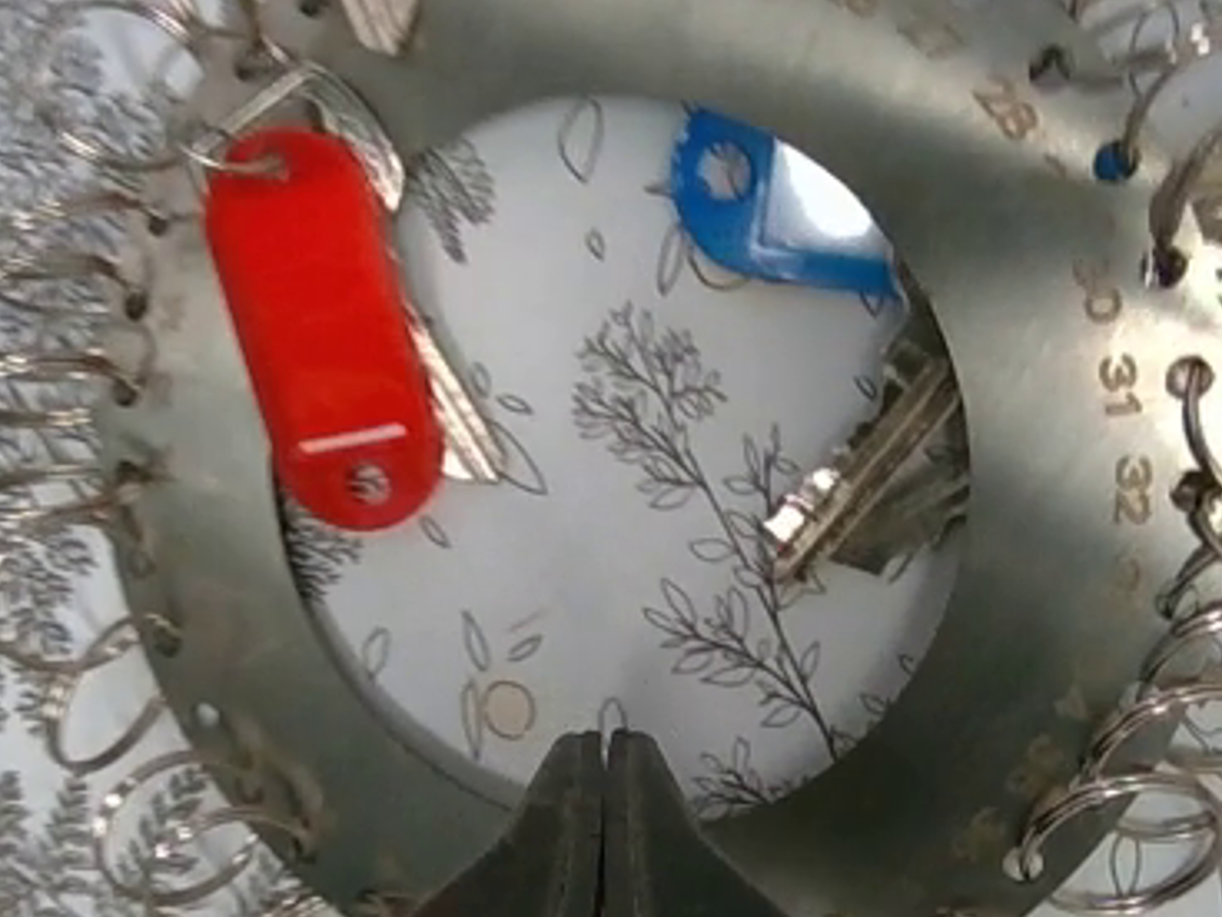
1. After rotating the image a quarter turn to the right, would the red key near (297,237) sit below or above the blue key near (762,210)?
above
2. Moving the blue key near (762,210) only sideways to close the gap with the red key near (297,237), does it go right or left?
left
